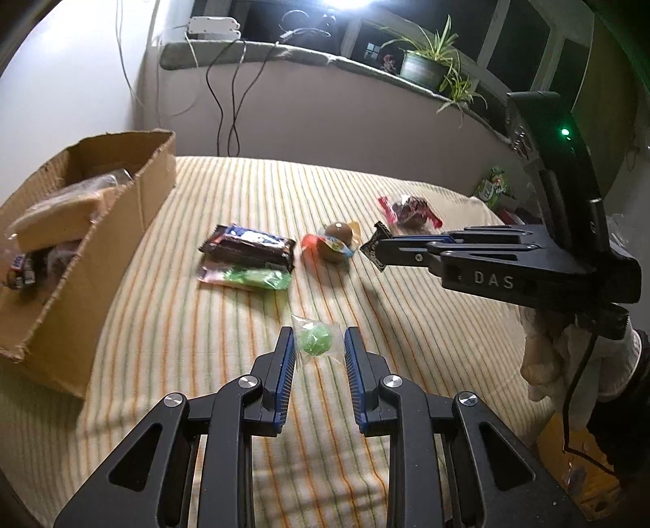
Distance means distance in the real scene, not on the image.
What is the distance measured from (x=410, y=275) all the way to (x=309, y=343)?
161 mm

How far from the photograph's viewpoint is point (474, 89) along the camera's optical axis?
3.622 feet

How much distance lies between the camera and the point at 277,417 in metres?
0.07

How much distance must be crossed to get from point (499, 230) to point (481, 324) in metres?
0.12

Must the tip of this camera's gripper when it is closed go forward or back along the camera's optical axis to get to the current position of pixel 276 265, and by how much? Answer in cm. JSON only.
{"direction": "forward", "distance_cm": 5.8}

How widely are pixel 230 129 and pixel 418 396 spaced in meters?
0.68

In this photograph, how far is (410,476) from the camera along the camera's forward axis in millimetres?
41

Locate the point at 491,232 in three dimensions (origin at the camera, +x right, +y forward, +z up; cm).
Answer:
(12.3, 14.9, 2.7)

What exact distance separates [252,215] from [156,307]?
133 mm

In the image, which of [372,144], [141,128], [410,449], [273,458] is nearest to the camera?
[410,449]

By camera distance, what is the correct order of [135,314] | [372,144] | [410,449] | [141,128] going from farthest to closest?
1. [372,144]
2. [141,128]
3. [135,314]
4. [410,449]

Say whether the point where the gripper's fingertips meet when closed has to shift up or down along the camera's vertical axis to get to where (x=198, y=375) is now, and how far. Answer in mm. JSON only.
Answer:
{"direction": "down", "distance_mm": 28}

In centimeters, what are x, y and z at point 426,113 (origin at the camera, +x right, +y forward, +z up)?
(32.0, 59.9, 47.5)

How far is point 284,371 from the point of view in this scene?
88 millimetres

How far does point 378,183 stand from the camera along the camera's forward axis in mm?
371

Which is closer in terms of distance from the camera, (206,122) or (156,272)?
(156,272)

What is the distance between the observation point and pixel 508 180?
762 millimetres

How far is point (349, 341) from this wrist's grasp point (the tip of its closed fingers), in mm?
24

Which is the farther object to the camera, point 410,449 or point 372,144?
point 372,144

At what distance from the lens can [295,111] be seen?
0.55m

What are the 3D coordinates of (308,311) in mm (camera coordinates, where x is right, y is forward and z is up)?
(-8, 181, -30)

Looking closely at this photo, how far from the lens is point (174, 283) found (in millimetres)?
164

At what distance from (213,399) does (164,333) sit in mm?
89

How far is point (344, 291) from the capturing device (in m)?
0.20

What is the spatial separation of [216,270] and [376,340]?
13.1cm

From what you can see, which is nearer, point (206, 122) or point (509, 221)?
point (206, 122)

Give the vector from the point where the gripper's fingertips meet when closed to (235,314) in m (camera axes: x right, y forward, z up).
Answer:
(-0.058, 0.032, 0.004)
